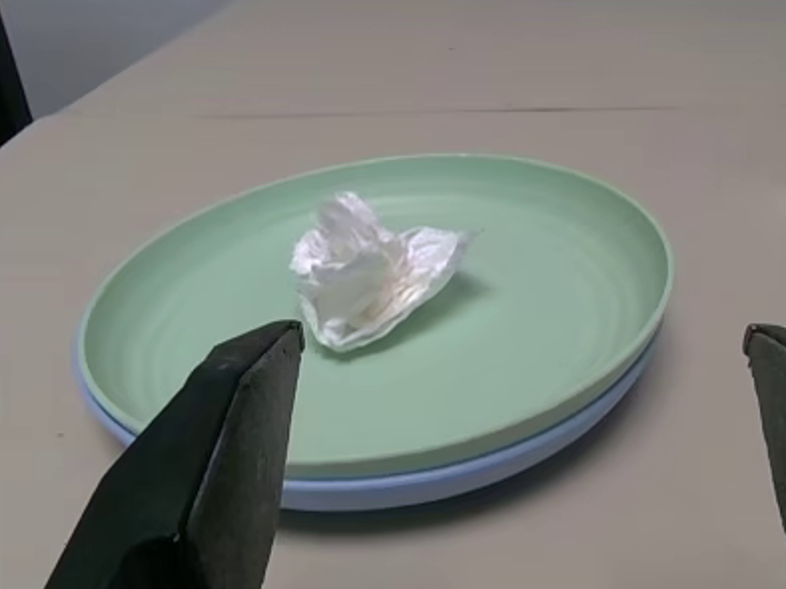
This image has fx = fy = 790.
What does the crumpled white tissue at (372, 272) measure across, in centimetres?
4.7 centimetres
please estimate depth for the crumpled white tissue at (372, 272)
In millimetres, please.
252 millimetres
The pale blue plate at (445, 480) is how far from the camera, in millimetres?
193 millimetres
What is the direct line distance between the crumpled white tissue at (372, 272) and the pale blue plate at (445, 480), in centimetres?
8.1 centimetres
